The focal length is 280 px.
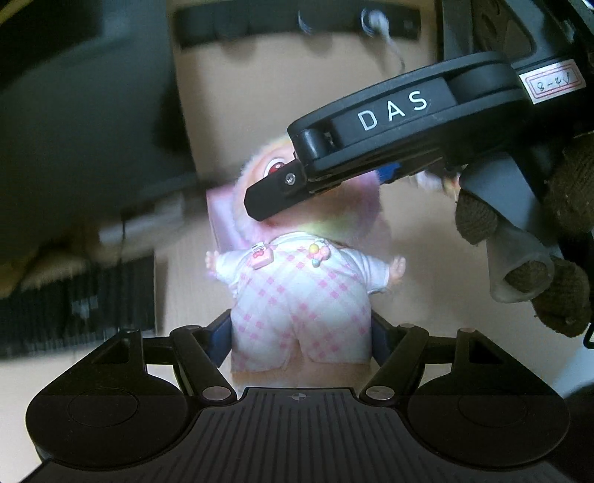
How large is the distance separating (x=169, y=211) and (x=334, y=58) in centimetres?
43.8

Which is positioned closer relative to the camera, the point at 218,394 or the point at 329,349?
the point at 218,394

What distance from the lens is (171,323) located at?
1.041ft

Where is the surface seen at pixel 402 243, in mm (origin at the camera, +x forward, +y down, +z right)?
(399, 1, 159)

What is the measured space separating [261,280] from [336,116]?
0.263 ft

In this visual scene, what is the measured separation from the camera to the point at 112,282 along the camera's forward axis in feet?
1.048

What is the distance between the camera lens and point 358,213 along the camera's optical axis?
14.1 centimetres

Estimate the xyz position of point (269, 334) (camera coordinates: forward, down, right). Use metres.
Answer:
(0.116, 0.040, -0.012)

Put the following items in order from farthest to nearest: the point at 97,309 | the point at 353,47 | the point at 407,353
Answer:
the point at 353,47 > the point at 97,309 > the point at 407,353

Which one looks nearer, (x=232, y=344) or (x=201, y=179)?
(x=232, y=344)

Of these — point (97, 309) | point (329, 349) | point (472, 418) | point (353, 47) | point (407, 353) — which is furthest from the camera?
point (353, 47)

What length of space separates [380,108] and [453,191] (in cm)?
49.4

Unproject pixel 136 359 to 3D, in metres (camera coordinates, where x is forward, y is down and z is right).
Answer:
(0.069, 0.036, -0.049)

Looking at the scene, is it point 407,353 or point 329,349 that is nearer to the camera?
point 407,353

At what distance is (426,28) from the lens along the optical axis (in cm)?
44.7

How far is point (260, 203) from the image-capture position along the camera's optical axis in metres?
0.123

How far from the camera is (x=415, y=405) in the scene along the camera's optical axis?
5.3 centimetres

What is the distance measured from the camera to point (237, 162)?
0.532m

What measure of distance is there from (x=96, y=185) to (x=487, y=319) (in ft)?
1.866

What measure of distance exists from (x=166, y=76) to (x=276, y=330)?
0.363m

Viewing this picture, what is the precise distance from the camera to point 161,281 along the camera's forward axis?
37.6 centimetres

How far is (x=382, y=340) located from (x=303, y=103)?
1.655 feet

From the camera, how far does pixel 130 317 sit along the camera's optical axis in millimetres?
288
